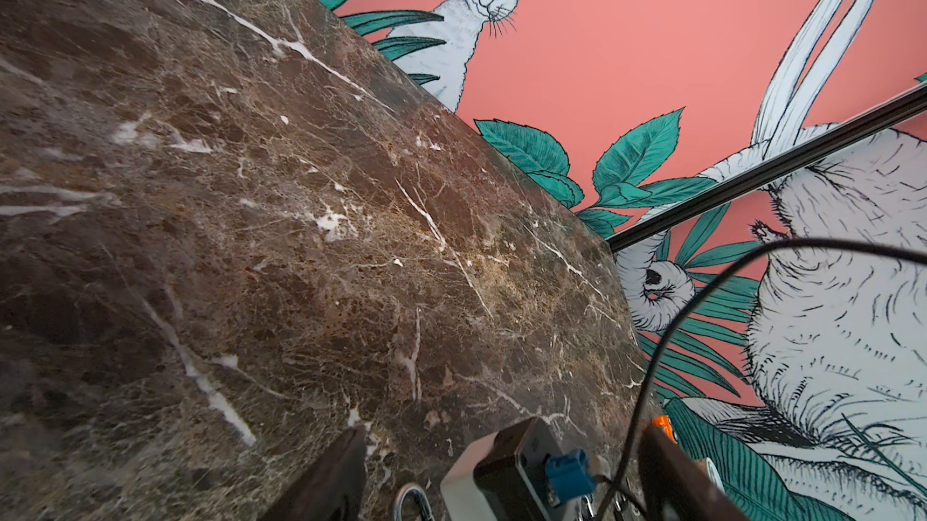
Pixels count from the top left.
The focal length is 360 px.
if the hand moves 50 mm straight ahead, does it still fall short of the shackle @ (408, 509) yes
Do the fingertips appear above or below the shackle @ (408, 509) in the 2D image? above
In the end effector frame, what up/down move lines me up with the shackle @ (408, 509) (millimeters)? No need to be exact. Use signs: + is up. -167
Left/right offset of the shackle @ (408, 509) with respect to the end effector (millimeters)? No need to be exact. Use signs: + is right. -57
